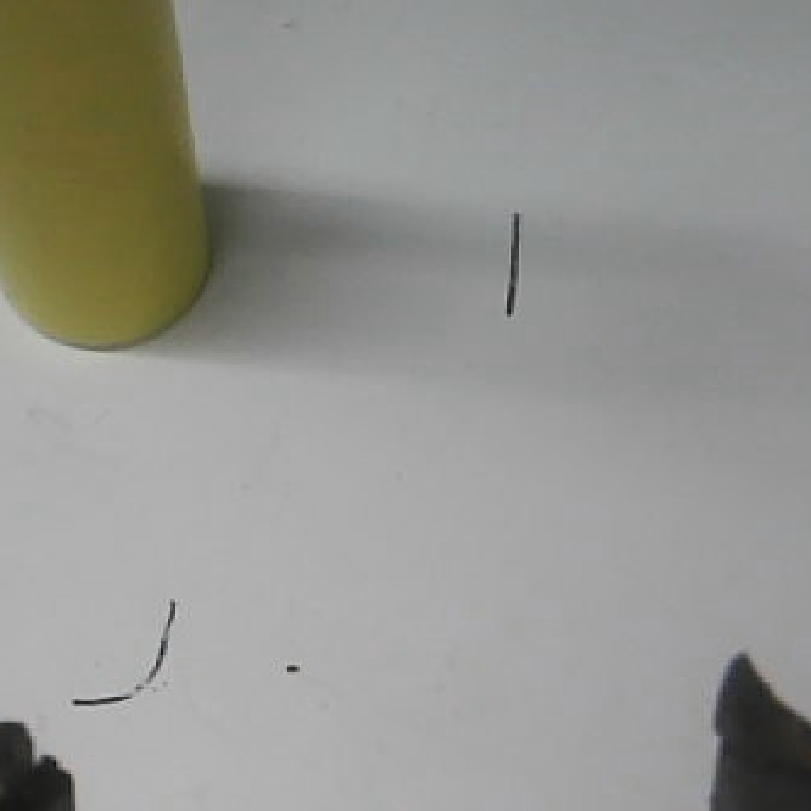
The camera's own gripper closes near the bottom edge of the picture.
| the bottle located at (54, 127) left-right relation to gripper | left |
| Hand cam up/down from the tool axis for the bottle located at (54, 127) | up |
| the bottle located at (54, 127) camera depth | 10.6 inches |
